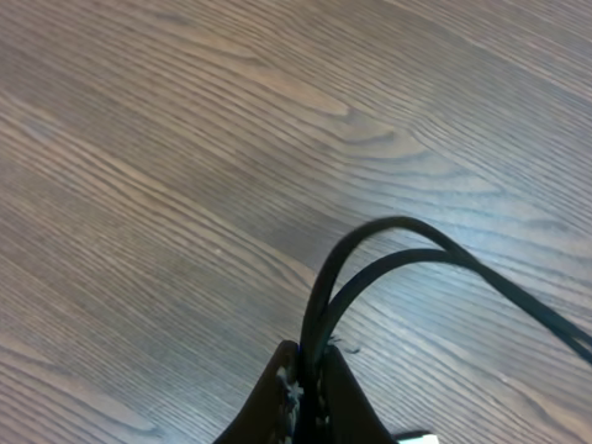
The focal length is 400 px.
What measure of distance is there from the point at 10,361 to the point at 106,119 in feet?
0.672

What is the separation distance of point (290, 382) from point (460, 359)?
25.9 cm

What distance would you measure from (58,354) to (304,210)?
0.221 metres

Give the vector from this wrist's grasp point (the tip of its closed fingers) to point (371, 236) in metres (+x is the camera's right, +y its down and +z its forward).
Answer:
(0.054, -0.023, 0.205)

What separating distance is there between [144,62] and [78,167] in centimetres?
9.9

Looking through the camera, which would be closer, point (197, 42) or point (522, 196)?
point (522, 196)

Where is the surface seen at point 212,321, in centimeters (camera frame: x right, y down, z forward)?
(-6.3, 7.6, 30.8)

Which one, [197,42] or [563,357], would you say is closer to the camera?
[563,357]

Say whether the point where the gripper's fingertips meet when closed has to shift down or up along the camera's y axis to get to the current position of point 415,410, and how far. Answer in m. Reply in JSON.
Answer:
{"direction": "down", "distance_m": 0.105}

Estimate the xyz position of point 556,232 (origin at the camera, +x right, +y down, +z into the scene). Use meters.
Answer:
(0.195, 0.008, 0.288)

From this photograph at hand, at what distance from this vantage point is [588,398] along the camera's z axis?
0.915ft

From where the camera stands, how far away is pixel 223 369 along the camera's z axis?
30.5cm

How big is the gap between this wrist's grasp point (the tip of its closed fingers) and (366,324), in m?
0.212

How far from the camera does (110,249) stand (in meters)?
0.319

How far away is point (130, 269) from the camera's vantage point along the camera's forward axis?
317 millimetres

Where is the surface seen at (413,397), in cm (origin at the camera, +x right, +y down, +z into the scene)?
(8.7, 13.0, 29.0)

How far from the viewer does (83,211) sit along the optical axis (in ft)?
1.060

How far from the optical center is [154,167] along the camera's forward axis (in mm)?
320

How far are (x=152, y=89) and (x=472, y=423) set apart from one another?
1.162ft

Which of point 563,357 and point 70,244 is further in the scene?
point 70,244

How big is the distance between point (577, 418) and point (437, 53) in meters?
0.292

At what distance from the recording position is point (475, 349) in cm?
28.8

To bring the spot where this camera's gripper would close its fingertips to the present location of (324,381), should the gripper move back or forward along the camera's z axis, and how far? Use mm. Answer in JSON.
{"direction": "back", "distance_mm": 23}

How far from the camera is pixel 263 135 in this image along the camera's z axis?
0.314 metres

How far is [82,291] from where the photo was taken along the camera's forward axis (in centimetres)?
31.9
